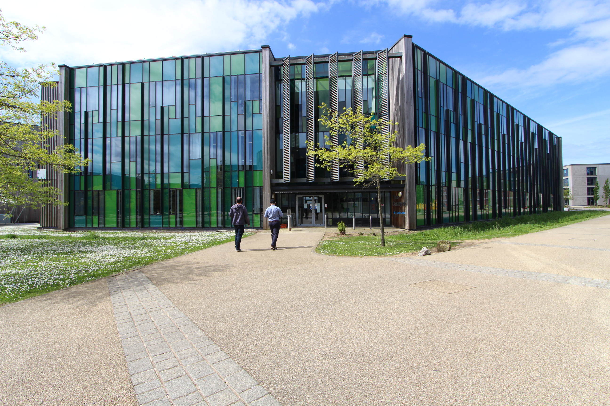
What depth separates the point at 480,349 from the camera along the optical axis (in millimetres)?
3357

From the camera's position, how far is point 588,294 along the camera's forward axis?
5324 millimetres

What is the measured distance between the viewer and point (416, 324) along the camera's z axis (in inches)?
161

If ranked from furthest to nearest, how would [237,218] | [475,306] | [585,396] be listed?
[237,218], [475,306], [585,396]

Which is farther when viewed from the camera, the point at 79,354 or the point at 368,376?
the point at 79,354

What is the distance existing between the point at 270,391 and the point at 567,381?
259 centimetres

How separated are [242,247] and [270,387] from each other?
10.2 metres

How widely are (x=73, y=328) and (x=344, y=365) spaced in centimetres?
371

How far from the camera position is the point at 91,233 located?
20.4m

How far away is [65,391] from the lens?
2.75 meters

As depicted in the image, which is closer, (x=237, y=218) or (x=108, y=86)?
(x=237, y=218)

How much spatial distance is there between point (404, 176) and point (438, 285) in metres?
17.4

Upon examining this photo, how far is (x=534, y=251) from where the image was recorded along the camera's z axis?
10141mm

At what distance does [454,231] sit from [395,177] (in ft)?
19.1

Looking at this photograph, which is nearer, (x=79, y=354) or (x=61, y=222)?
(x=79, y=354)

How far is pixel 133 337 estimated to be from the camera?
392 centimetres

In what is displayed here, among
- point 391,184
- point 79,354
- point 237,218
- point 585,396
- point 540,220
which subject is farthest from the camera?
point 540,220

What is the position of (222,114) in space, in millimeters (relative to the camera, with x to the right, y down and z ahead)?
(-6514, -7017, 24609)

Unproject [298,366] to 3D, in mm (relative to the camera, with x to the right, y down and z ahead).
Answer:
(-69, 1621, 3068)

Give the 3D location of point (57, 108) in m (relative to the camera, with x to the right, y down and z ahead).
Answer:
(-10.45, -3.99, 13.14)

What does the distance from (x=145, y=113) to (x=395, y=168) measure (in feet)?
70.2

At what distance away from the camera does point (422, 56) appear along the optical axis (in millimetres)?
24594

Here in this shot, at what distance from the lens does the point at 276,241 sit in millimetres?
13461
